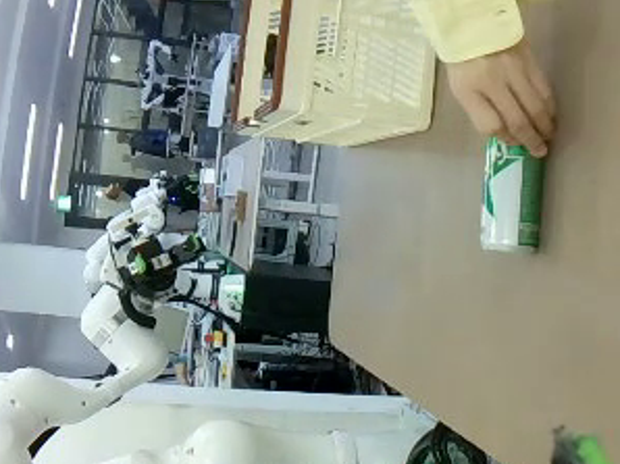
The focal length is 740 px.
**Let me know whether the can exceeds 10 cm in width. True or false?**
False.

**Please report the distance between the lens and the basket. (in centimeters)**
I'd say 88.7 cm.

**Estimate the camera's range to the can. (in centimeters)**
66.1 cm from the camera.

